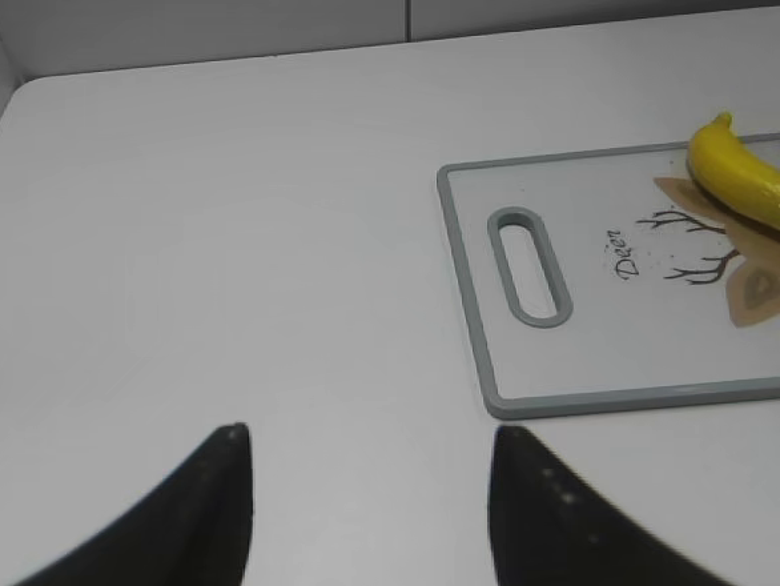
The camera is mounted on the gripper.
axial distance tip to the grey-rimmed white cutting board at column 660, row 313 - 28 centimetres
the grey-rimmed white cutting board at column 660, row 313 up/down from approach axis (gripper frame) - 8 centimetres down
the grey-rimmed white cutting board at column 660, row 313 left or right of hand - right
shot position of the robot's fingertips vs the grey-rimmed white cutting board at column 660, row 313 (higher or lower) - lower
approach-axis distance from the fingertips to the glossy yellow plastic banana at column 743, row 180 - 34 centimetres
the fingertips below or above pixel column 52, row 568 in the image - above
